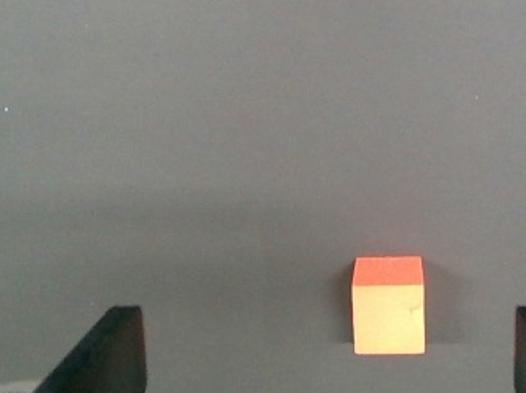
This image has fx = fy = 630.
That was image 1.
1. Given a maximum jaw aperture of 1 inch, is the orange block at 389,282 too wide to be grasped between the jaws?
Yes.
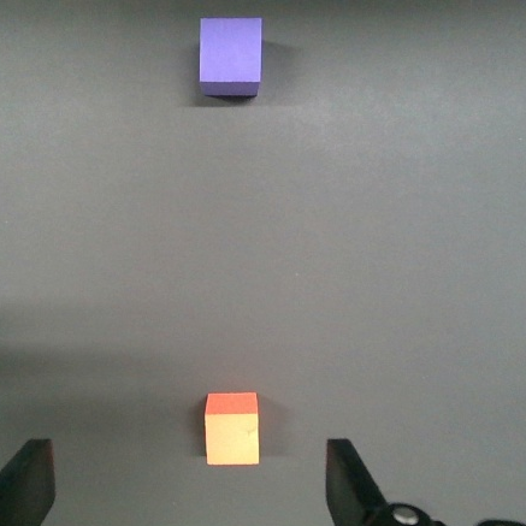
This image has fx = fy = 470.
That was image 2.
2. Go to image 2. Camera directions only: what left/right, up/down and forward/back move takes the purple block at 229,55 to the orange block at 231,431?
Right 0.2 inches, down 15.4 inches, forward 2.8 inches.
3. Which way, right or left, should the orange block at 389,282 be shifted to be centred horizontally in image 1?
Left.
